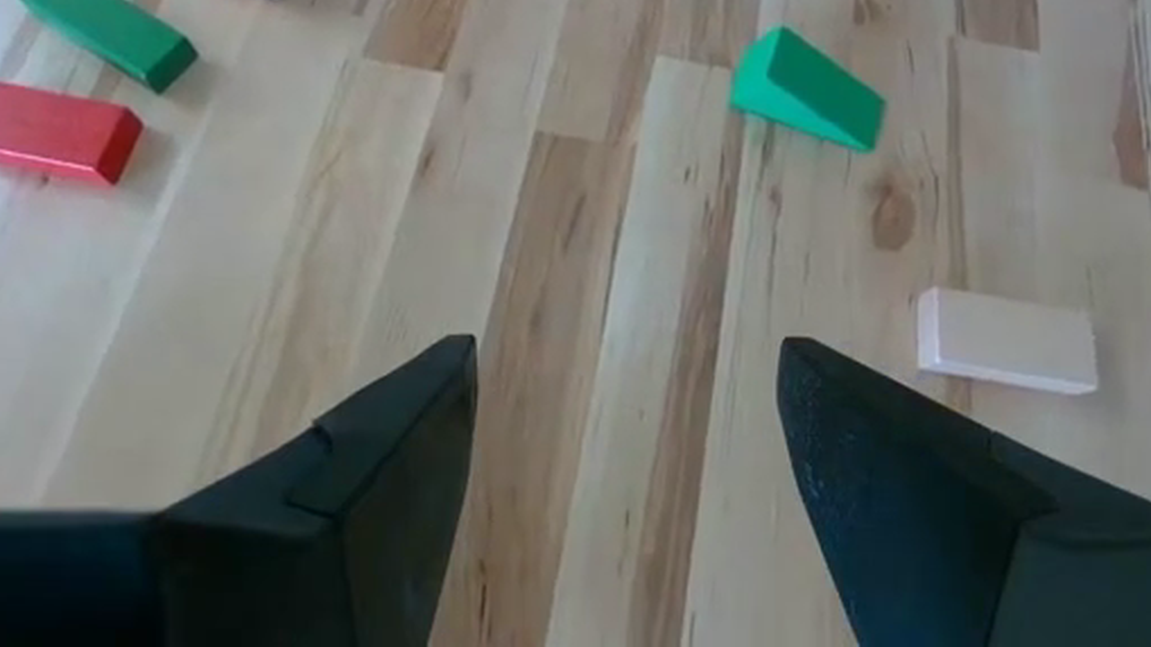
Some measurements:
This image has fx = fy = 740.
Prompt: For a narrow frame that holds only half the photo, left or right, which half should go in so the plain wood block located at x=1011, y=342 is included?
Response: right

Prompt: Shove the green block located at x=78, y=5 away from the plain wood block located at x=1011, y=342: does it go right or left in this picture?
Response: left

Prompt: Sweeping your gaze up the frame from its lower edge, which would you notice first, the green block located at x=78, y=5 or the red block located at x=28, y=127?
Response: the red block

Prompt: Trimming the picture strip by strip from its bottom, does the red block located at x=28, y=127 survive longer than the green block located at x=78, y=5?
Response: no

